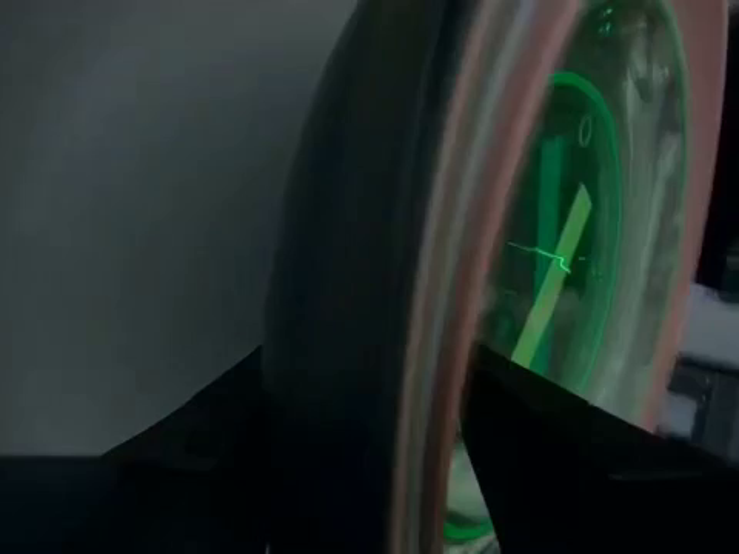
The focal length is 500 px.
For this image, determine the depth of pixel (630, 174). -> 0.160 metres
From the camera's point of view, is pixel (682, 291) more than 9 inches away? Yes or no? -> No
